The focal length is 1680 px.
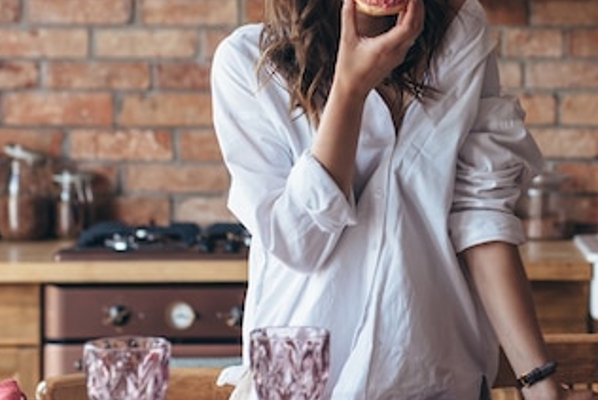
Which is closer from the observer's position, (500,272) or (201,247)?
(500,272)

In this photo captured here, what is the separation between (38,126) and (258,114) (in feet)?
5.95

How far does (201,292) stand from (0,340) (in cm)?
41

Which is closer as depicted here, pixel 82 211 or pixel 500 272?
pixel 500 272

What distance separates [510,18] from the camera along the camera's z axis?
152 inches

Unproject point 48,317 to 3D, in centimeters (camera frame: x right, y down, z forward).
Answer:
(-50, 23, 337)

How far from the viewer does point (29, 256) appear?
11.5 feet

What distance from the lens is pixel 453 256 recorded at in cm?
225

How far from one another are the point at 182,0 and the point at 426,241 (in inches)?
70.2

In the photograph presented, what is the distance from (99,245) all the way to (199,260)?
0.29 metres

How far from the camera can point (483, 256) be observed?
225cm

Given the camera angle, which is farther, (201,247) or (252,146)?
(201,247)

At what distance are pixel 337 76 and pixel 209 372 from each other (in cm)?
41

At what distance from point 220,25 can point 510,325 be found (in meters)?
1.85

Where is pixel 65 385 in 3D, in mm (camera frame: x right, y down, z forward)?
(-283, 225, 2065)

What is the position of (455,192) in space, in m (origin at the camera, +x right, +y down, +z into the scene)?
(0.21, -0.01, 2.28)

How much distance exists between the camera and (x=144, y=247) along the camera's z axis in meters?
3.48

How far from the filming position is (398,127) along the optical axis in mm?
2273

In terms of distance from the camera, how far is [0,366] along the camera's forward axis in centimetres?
337

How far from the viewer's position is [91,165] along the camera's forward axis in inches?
155

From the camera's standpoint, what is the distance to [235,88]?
87.8 inches
